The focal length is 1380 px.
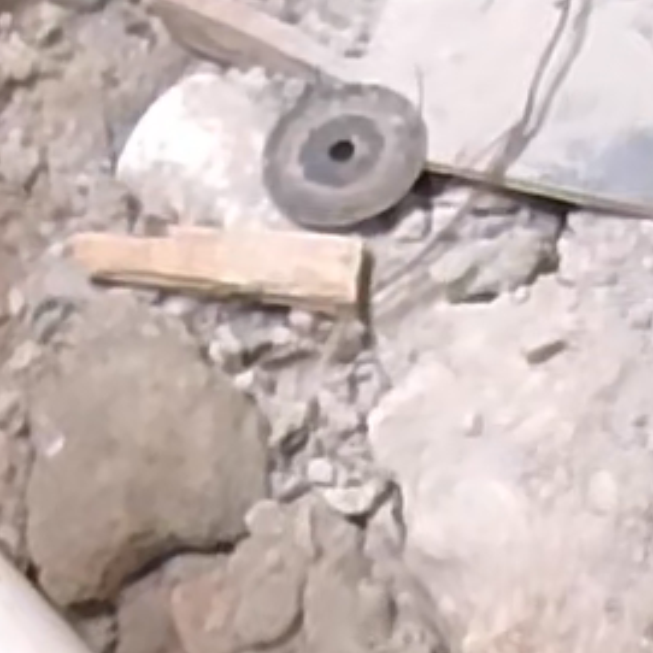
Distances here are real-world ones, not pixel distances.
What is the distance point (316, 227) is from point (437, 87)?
0.099m

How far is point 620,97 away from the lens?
2.254ft

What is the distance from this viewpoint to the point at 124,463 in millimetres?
692

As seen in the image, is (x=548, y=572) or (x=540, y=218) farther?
(x=540, y=218)

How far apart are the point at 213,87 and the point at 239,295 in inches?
5.20

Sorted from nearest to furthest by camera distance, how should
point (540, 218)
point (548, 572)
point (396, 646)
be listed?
point (548, 572), point (396, 646), point (540, 218)

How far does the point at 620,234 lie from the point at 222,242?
201mm

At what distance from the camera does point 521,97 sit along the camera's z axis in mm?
713

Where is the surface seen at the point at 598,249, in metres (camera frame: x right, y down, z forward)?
(0.128, -0.037, 0.671)

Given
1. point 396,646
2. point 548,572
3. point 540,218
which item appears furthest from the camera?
point 540,218

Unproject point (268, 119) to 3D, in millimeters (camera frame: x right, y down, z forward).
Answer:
(-32, -116, 769)

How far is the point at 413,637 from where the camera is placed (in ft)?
2.150

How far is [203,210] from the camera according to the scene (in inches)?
29.65

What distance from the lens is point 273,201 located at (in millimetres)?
740

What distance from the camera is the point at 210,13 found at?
805 millimetres

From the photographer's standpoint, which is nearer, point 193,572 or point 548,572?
point 548,572

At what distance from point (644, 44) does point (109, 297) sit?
0.983 ft

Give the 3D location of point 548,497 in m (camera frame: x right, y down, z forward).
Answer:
(0.094, 0.073, 0.602)

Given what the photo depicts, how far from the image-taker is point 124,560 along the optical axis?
72.2 centimetres

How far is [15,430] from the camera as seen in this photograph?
72.8 cm

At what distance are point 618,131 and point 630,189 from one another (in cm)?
3.1

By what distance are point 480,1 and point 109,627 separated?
0.392 metres

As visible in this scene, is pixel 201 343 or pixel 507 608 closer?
pixel 507 608
